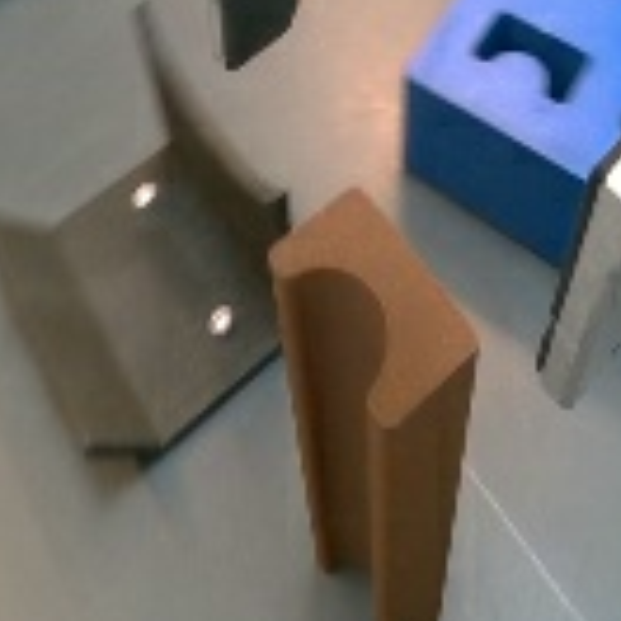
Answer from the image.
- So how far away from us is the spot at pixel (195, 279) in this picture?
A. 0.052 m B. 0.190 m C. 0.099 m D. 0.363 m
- D
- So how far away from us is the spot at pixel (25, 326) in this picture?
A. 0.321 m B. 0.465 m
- A
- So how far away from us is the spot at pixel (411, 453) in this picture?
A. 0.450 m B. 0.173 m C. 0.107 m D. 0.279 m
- B
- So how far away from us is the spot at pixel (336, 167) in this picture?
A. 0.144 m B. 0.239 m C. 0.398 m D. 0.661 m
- C
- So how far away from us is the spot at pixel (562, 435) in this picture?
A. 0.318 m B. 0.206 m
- A
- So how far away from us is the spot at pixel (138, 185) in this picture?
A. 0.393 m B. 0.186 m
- A
